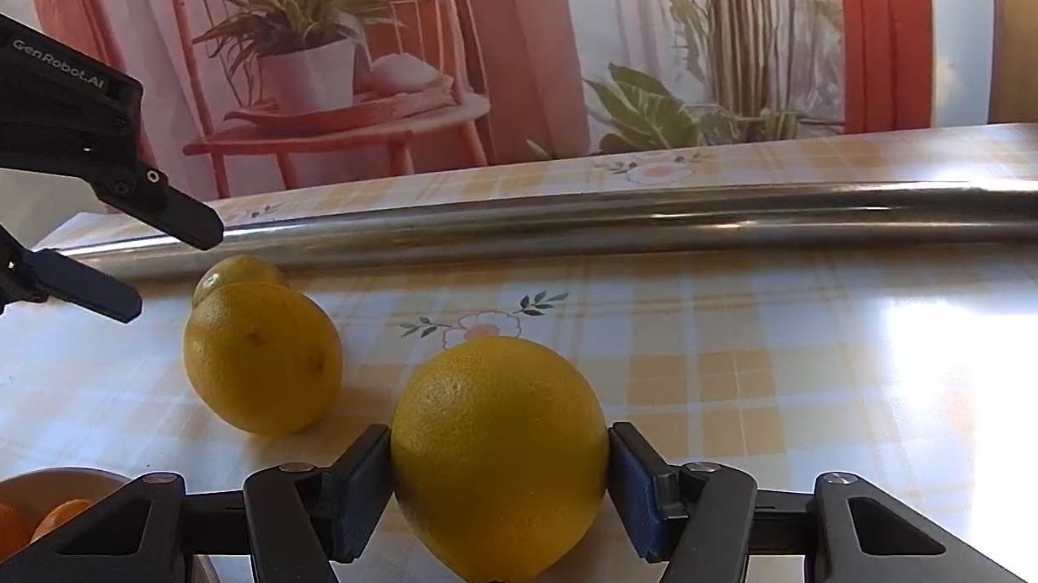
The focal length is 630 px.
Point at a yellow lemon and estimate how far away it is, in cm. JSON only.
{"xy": [498, 446], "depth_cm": 11.7}
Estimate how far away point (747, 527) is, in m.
0.08
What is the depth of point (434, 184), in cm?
40.3
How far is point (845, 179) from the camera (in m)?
0.30
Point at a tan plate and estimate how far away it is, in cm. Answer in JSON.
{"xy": [34, 491], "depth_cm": 17.1}
